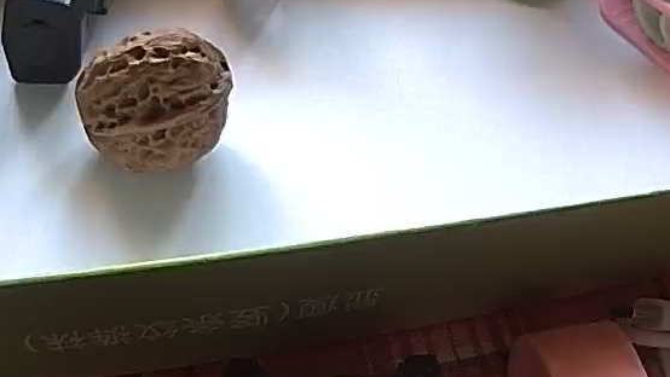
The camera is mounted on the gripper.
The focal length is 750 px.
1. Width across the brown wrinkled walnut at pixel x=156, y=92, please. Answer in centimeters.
~3.0 centimeters
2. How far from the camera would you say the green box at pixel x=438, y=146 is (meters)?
~0.169 meters
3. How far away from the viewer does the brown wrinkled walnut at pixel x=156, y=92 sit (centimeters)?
~13.9 centimeters
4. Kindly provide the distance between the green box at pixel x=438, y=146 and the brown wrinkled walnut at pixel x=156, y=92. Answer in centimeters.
~6.6 centimeters
